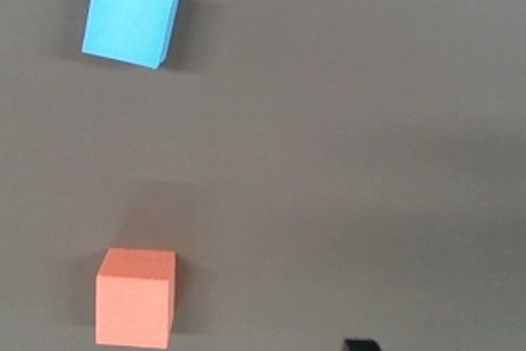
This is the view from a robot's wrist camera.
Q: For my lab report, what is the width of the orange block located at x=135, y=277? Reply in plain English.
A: Edge to edge, the orange block located at x=135, y=277 spans 65 mm.
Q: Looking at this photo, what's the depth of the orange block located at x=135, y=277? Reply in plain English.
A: The orange block located at x=135, y=277 lies at roughly 570 mm from the camera.
